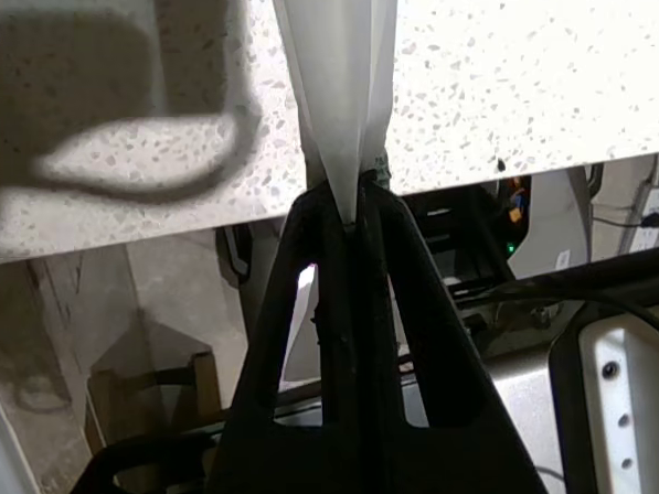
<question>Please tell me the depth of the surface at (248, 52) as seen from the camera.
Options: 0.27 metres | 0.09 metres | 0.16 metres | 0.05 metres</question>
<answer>0.27 metres</answer>
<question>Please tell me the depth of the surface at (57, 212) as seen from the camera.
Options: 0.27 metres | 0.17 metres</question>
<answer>0.27 metres</answer>
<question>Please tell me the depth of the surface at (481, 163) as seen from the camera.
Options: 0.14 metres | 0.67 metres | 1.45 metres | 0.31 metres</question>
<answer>0.31 metres</answer>
